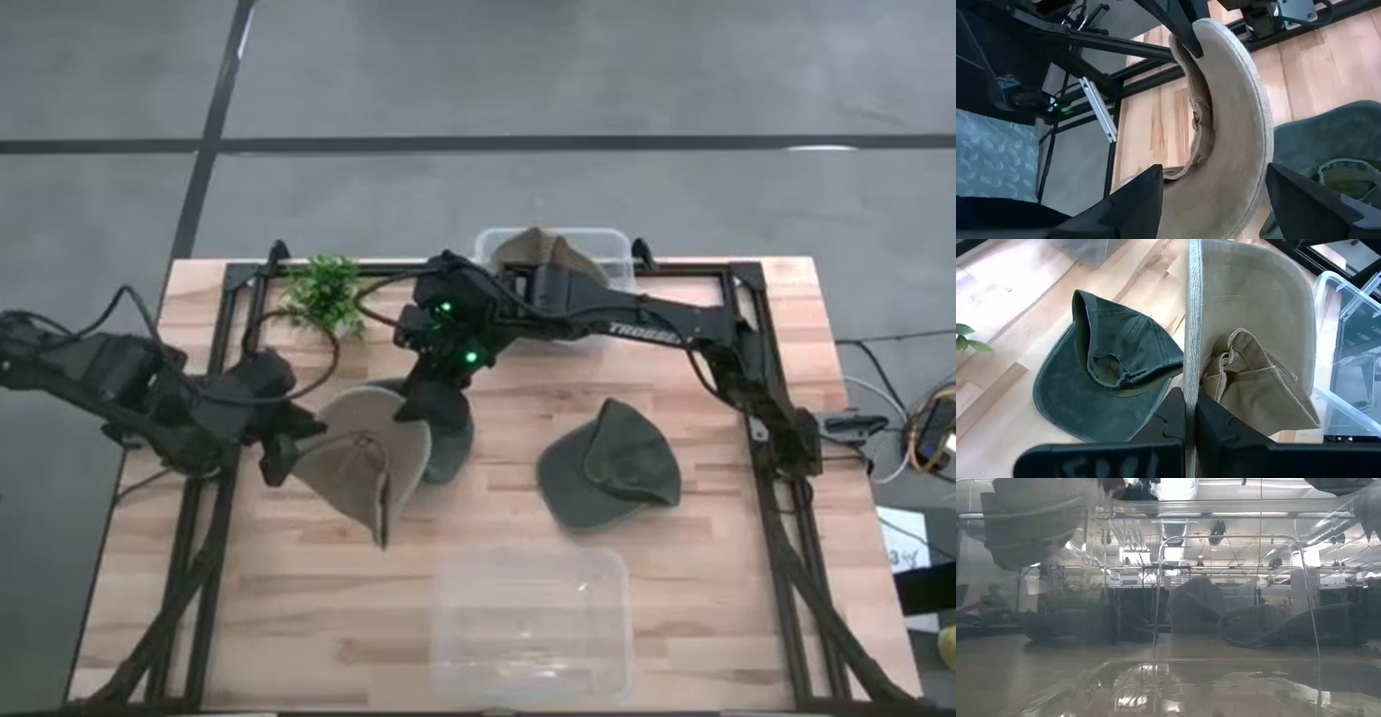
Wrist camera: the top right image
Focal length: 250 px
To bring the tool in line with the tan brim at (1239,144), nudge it right.
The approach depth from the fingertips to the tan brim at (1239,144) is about 0.032m.
